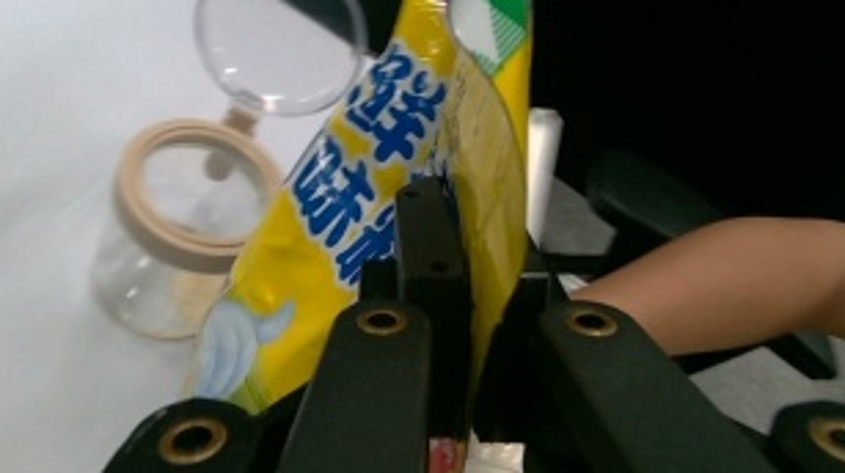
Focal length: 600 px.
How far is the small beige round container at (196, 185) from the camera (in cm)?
32.3
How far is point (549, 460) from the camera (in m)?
0.077
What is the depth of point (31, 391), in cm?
27.9
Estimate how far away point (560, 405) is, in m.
0.068
